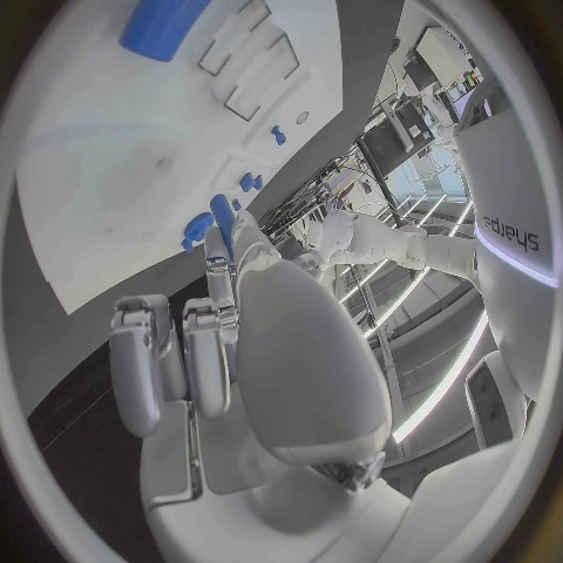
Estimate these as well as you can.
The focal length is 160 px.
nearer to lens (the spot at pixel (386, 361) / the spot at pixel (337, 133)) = the spot at pixel (337, 133)
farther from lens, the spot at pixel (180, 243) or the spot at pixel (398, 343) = the spot at pixel (398, 343)
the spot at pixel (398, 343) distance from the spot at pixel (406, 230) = 118.8 inches
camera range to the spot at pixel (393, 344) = 99.0 inches
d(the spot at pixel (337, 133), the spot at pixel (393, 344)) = 130.7 inches
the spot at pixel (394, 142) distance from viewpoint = 33.3 inches
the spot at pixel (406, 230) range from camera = 16.1 inches
